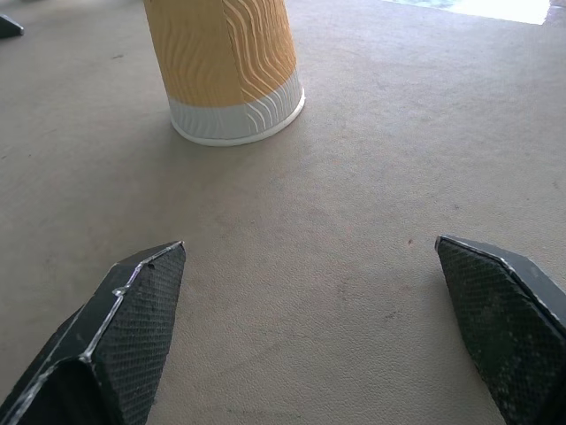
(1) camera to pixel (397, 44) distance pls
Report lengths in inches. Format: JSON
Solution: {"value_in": 8.1}
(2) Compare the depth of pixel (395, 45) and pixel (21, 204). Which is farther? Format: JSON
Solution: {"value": "pixel (395, 45)"}
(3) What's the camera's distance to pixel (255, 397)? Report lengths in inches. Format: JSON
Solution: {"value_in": 3.3}
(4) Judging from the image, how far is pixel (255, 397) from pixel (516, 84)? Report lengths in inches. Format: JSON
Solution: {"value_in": 7.0}
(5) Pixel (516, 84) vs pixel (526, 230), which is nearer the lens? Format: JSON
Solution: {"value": "pixel (526, 230)"}
